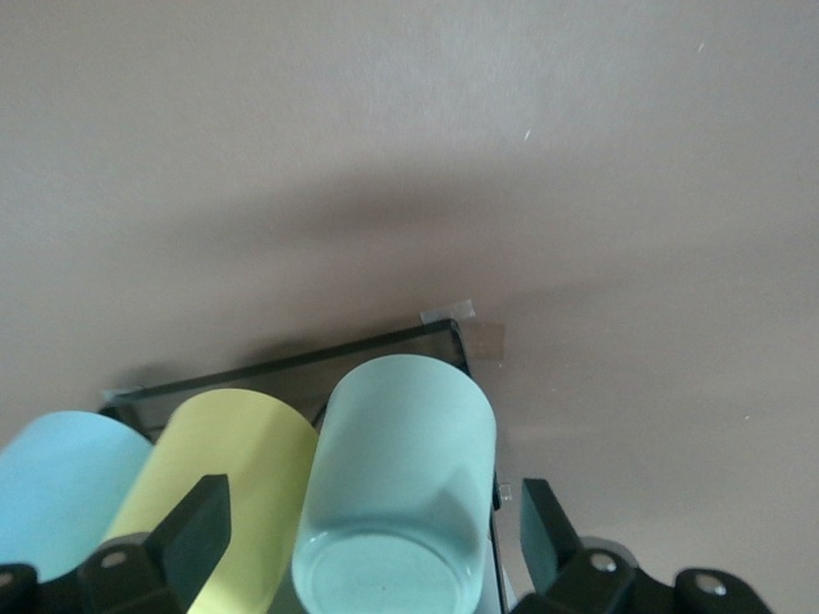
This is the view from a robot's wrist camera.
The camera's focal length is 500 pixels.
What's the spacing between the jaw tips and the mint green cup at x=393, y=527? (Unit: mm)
19 millimeters.

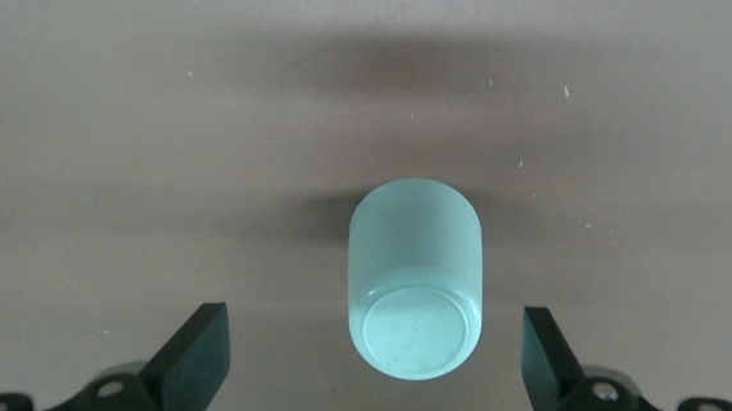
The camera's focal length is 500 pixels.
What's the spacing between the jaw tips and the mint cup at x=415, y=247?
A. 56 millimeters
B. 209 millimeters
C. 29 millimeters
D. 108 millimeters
A

